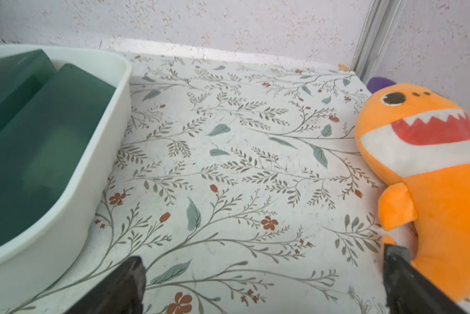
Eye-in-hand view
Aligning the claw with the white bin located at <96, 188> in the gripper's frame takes 137 mm left and 41 mm down.
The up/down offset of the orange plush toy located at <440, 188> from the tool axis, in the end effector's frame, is 50 mm down.
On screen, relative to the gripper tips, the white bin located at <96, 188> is higher.
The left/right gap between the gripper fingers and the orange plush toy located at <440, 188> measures 149 mm right.
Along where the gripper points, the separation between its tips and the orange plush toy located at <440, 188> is 109 mm.
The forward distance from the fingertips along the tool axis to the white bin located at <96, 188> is 95 mm.
